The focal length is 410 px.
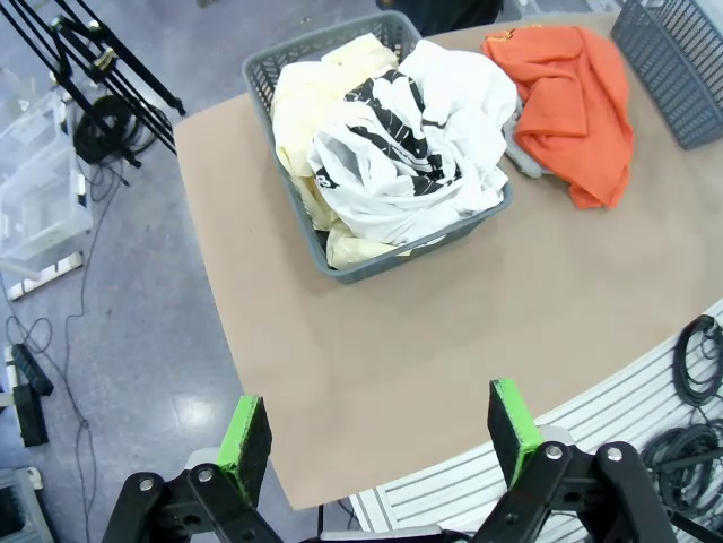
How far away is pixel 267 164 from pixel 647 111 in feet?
2.167

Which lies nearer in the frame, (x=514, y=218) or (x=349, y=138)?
(x=349, y=138)

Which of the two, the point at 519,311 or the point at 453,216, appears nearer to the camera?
the point at 453,216

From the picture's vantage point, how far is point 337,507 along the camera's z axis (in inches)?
47.76

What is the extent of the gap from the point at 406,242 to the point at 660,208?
0.452 metres

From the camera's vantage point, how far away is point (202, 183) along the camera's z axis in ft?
1.828

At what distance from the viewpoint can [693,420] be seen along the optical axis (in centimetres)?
60.3

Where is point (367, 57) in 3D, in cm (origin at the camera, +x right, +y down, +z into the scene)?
(1.1, -27.5, 47.4)

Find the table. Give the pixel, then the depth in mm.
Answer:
(373,341), 512 mm

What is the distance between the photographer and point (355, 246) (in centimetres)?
45.2

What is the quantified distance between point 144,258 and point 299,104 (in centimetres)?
130.9

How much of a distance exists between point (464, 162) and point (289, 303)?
27.8 cm

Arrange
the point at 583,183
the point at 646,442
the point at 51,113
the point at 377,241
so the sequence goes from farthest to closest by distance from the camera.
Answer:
the point at 51,113, the point at 646,442, the point at 583,183, the point at 377,241

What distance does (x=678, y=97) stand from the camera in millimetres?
502

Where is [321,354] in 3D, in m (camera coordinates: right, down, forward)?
(-0.048, 0.103, 0.511)

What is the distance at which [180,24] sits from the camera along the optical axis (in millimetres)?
1673

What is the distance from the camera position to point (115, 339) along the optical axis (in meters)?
1.394

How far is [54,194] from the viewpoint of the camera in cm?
149.8
